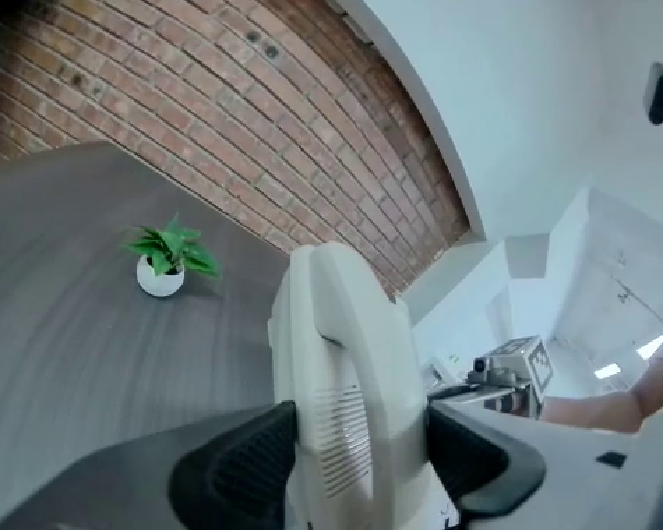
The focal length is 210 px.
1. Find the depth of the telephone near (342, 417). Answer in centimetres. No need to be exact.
Roughly 8 centimetres
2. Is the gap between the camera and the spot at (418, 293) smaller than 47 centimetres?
No
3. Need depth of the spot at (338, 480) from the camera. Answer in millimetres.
Roughly 65 millimetres
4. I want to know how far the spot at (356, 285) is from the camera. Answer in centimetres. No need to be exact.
Roughly 9 centimetres
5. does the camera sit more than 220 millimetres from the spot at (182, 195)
Yes
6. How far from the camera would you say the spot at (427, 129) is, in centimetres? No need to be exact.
Roughly 67 centimetres
